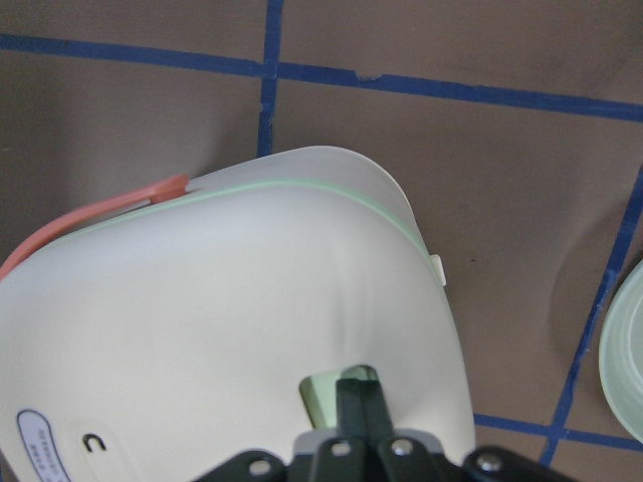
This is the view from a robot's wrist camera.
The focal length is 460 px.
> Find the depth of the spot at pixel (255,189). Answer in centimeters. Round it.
16 centimeters
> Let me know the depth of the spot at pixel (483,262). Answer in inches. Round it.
13 inches
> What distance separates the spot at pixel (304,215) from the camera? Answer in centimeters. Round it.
15 centimeters
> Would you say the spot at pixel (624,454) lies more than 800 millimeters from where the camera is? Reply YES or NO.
NO
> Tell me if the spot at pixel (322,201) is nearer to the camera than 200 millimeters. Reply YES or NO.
YES
